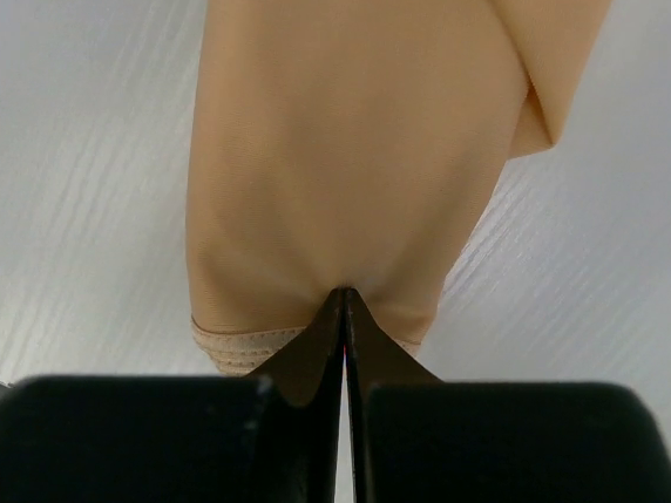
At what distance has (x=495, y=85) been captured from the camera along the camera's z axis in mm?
126

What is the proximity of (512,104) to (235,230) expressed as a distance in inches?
3.44

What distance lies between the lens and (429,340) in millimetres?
153

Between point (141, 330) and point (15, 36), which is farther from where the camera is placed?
point (141, 330)

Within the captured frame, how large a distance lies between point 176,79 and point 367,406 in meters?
0.123

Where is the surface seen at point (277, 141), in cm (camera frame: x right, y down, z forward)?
(-1.6, -3.1, 12.9)

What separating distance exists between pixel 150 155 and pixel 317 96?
0.176ft

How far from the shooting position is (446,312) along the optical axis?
0.150 metres

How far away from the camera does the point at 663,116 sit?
12.8 centimetres

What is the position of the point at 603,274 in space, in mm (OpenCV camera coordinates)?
(87, 8, 144)

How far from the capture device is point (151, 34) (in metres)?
0.129

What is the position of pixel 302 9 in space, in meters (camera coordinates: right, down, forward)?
(-0.009, -0.064, 0.121)

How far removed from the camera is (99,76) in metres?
0.133

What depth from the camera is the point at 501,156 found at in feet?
0.431

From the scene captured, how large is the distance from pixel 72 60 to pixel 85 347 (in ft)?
0.304

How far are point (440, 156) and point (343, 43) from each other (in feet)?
0.135

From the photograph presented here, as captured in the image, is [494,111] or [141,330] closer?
[494,111]

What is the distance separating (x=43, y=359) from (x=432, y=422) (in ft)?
0.562

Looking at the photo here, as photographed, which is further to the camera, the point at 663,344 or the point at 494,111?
the point at 663,344

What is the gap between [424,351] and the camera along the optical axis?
6.10 inches

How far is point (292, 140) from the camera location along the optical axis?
13.0cm
